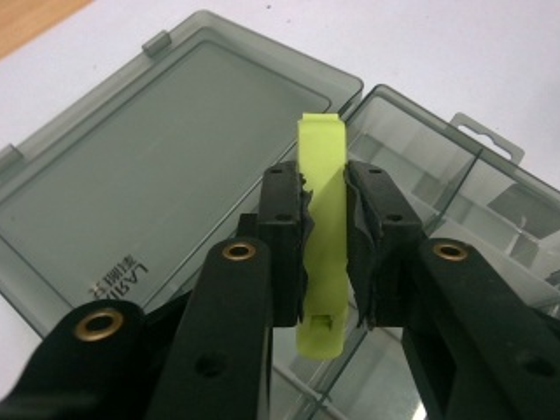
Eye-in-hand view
Could you tell me how far apart the flat open lid at column 142, row 175 and point column 420, row 109 really are?
Answer: 15.8 cm or so.
Is point column 312, row 275 nearer the camera than point column 420, row 109, or is it the reverse?
Answer: Point column 312, row 275 is closest.
what is distance of the flat open lid at column 142, row 175 to the camera
Answer: Close to 21.6 cm.
